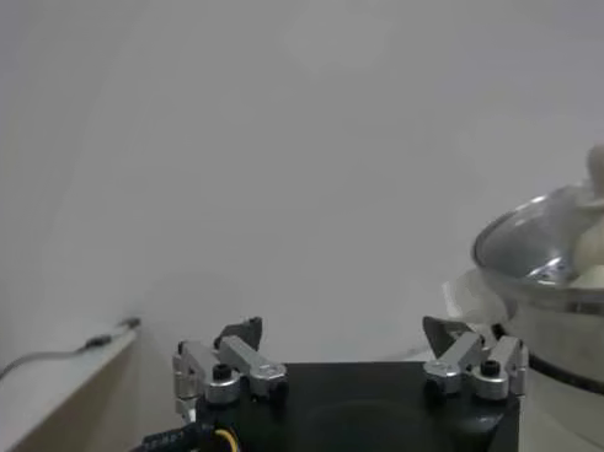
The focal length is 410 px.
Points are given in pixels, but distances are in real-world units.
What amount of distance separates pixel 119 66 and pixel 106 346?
0.432 meters

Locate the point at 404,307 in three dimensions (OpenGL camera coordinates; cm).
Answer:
(16.7, -13.3, -65.1)

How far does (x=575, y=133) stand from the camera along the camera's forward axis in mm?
587

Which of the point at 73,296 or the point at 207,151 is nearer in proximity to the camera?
the point at 207,151

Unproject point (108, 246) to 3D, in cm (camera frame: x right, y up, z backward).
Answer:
(-31.8, -3.4, -68.1)

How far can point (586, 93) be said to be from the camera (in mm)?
578

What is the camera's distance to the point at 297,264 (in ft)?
2.149

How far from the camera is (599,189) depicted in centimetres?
39.3

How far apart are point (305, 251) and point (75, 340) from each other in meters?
0.433

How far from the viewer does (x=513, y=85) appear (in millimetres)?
586

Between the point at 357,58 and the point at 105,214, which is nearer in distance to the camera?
the point at 357,58

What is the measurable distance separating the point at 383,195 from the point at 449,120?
0.150m

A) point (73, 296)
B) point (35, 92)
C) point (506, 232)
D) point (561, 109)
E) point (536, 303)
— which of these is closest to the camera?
point (536, 303)

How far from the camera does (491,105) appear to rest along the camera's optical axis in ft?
1.943

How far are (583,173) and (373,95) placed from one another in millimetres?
346

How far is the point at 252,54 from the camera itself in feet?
2.014

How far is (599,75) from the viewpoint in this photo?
0.573 meters

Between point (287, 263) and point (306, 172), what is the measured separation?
14.9 cm

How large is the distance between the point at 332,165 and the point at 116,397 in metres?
0.553

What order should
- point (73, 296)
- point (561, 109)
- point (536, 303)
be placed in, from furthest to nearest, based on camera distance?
point (73, 296), point (561, 109), point (536, 303)

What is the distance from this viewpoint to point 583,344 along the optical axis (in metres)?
0.241

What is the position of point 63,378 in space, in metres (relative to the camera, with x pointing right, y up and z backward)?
(-0.317, -0.204, -0.548)

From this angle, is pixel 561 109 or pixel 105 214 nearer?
pixel 561 109
